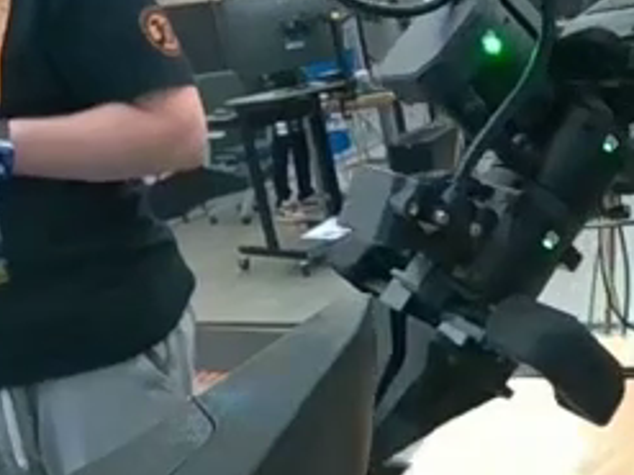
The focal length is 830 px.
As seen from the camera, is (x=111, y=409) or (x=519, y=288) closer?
(x=519, y=288)

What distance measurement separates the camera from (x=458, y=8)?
1.245ft

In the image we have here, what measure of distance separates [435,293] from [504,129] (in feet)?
0.281

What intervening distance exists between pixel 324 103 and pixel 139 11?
3560 mm

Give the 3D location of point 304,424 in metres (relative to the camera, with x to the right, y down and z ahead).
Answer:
(-0.001, 0.016, 0.075)

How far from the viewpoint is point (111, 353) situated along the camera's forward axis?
1056mm

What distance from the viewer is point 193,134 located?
0.996 metres

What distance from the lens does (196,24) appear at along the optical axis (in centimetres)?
517.2

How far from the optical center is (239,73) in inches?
176.28

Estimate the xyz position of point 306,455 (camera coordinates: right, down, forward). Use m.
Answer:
(0.000, 0.019, 0.075)

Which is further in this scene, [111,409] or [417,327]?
[111,409]

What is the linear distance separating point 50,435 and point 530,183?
2.764 ft

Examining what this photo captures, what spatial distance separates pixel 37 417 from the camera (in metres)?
1.081

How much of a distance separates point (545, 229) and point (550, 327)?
7.4cm

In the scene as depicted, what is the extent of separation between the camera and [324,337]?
91 mm

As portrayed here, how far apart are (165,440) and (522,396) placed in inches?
25.80

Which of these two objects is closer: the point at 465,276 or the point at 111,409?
the point at 465,276

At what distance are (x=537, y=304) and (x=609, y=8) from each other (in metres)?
0.185

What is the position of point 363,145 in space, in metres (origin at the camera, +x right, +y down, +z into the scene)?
(0.311, -0.587, 5.262)

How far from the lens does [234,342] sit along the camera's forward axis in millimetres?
3696

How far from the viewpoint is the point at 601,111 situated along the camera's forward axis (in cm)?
39.7
